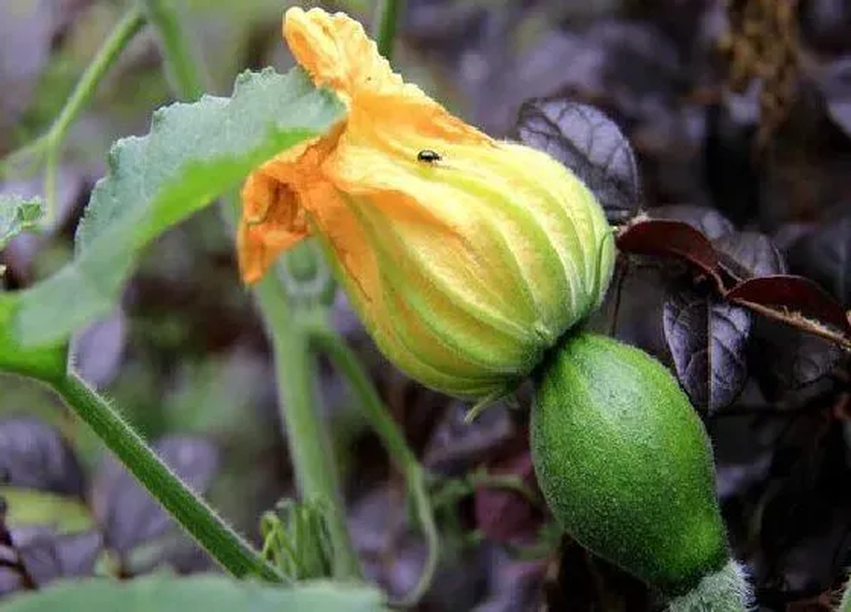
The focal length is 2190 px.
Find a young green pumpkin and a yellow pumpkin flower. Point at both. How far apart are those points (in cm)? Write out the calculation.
Young green pumpkin: at (628, 463), depth ≈ 38.1 cm
Yellow pumpkin flower: at (427, 223), depth ≈ 38.2 cm
Difference across the image ≈ 5.4 cm
Depth difference = 38.2 − 38.1 = 0.1 cm
Straight-line distance = √(difference across the image² + depth difference²) = √(5.4² + 0.1²) = 5.4 cm
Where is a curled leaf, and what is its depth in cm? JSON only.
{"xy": [585, 151], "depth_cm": 42.2}
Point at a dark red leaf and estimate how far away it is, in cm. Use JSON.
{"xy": [672, 243], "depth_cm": 40.0}
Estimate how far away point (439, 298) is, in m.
0.385
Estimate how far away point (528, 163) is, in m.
0.391
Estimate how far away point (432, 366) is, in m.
0.392
